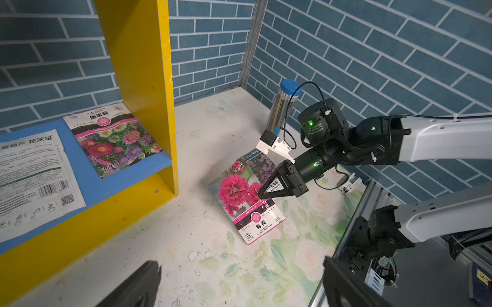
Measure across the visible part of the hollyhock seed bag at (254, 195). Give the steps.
True size: about 17.5 cm
Edge pixels: (233, 163), (275, 226)
Size in pixels = sqrt((275 - 233)^2 + (226 - 163)^2) = 76 px
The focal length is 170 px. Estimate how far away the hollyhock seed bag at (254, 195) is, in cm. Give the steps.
Depth = focal length * true size / size in pixels = 170 * 17.5 / 76 = 39.1 cm
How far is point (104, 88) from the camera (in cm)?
49.5
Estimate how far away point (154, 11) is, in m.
0.18
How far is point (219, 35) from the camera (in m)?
0.66
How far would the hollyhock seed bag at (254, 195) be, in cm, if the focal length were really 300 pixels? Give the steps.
Depth = focal length * true size / size in pixels = 300 * 17.5 / 76 = 69.1 cm
